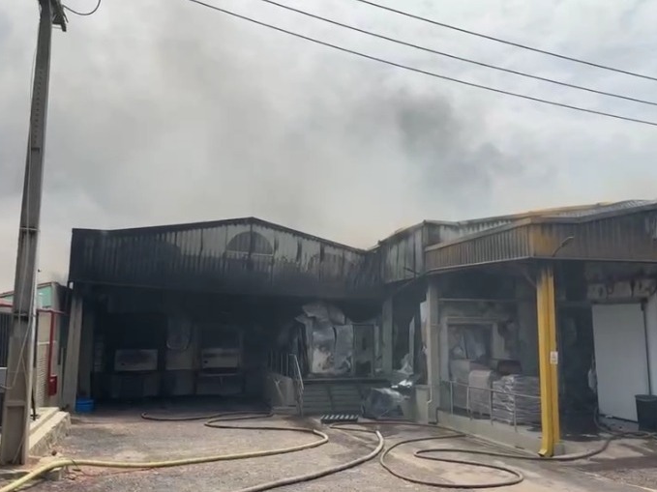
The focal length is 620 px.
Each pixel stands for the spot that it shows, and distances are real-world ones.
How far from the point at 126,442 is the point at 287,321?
8958 millimetres

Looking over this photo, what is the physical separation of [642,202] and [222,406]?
1556 centimetres

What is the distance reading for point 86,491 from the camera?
288 inches

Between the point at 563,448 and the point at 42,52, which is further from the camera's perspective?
the point at 563,448

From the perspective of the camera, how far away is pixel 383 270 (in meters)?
18.5

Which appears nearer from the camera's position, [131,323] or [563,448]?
[563,448]

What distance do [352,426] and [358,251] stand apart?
6.75m

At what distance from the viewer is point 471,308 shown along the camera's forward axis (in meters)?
15.1

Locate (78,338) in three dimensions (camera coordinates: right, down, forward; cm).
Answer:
(-676, 252, 1689)

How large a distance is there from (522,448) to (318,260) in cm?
922

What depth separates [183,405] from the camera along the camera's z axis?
1830 cm

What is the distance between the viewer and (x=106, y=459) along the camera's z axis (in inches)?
369

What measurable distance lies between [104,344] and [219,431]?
8105 mm

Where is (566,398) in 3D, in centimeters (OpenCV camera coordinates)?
(573, 368, 1495)

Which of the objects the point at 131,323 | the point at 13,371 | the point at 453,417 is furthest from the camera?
the point at 131,323

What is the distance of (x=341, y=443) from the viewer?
37.9 feet

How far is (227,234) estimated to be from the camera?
18.3 meters

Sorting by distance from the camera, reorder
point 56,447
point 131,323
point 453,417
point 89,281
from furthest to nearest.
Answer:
point 131,323
point 89,281
point 453,417
point 56,447

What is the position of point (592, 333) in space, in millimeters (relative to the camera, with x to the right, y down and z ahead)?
(6344, 2117, 14921)

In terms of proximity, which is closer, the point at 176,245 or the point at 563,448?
the point at 563,448

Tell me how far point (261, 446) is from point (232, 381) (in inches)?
404

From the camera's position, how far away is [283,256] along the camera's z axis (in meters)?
18.6

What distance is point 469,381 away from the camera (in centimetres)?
1377
